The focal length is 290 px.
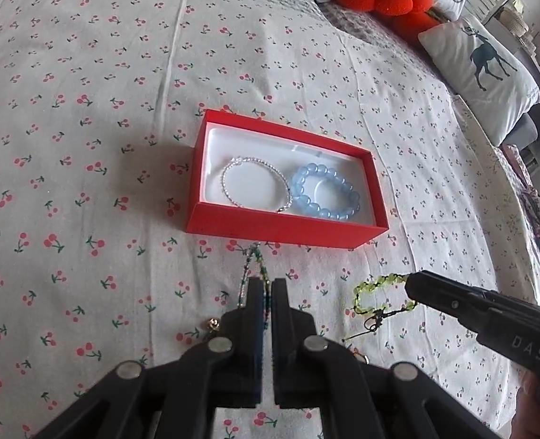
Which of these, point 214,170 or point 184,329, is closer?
point 184,329

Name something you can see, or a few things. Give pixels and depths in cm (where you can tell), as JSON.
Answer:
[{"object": "yellow-green bead bracelet", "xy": [373, 295]}, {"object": "red box", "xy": [278, 228], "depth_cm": 24.3}, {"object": "pale blue bead bracelet", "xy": [325, 193]}, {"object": "silver chain bracelet", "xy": [254, 182]}]

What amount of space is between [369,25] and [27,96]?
0.779m

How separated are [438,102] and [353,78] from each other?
0.795ft

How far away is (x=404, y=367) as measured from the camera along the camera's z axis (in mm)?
66

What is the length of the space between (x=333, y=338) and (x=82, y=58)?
0.413m

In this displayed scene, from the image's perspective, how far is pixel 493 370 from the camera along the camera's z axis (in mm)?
314

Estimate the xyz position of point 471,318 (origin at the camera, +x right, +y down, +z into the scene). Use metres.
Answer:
(0.108, 0.054, 0.123)

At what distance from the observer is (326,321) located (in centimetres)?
25.5

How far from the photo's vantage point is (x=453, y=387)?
0.887 feet

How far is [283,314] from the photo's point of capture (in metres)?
0.095

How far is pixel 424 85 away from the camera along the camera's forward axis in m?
0.507

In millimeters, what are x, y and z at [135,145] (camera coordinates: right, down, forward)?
(-125, -68, 244)

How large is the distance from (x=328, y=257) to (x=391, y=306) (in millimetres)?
93

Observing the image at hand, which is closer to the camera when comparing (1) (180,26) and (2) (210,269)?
(2) (210,269)

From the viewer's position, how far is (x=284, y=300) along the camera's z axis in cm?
10.4

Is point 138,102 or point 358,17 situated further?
point 358,17

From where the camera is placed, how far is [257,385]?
0.068 m
